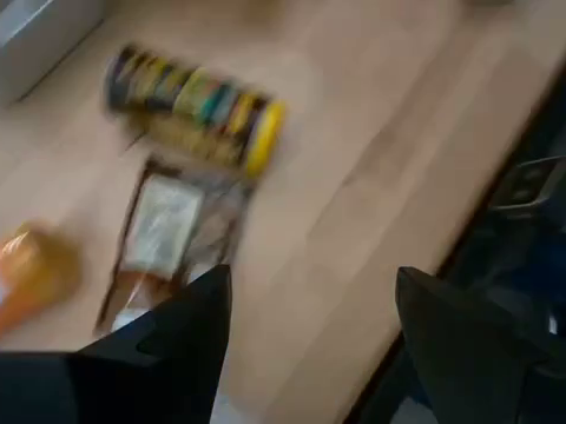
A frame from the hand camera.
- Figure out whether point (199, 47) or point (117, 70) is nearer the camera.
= point (117, 70)
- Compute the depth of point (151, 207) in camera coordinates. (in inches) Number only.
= 10
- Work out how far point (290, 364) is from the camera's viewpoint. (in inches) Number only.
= 10
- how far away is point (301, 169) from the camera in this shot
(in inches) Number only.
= 11
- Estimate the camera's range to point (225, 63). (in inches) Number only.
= 11
